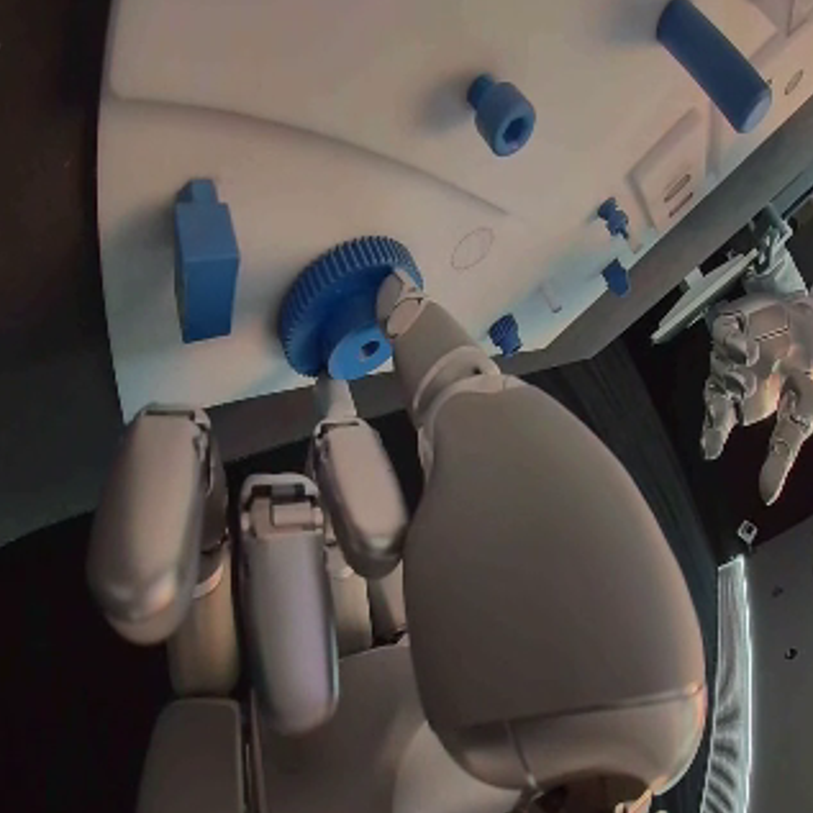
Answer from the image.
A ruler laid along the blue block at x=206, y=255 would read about 0.030 meters.
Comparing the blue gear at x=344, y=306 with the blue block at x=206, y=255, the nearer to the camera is the blue block.
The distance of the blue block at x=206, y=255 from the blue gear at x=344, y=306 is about 0.062 meters.
